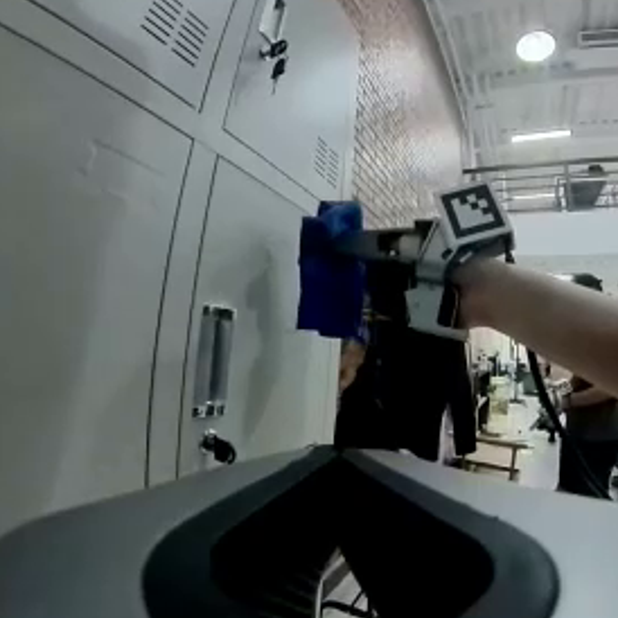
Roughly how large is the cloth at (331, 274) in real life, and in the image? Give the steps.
Real size: about 15.5 cm
Edges: (331, 201), (331, 337)
Size in the image = 337 - 201 = 136 px
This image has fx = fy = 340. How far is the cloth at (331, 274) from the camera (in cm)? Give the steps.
Depth = focal length * real size / size in the image = 340 * 15.5 / 136 = 38.8 cm
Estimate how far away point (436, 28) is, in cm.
376.3
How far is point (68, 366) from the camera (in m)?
0.190
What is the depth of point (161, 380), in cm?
25.6
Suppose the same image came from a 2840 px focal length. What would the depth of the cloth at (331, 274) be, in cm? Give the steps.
Depth = focal length * real size / size in the image = 2840 * 15.5 / 136 = 323.7 cm
